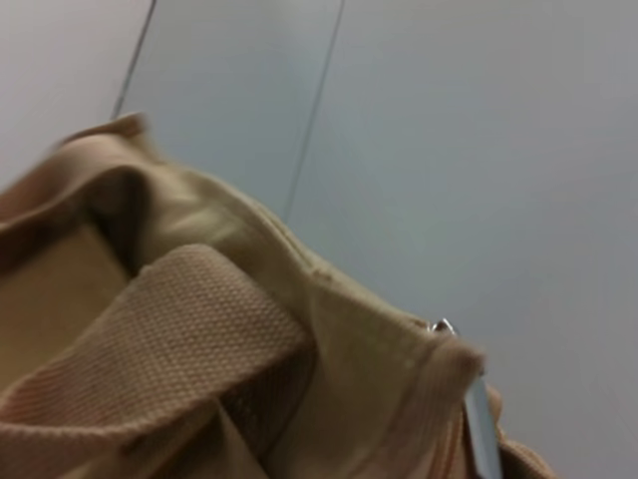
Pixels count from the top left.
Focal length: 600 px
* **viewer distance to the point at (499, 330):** 53.1 cm
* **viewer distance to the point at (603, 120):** 52.8 cm
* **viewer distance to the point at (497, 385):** 51.8 cm
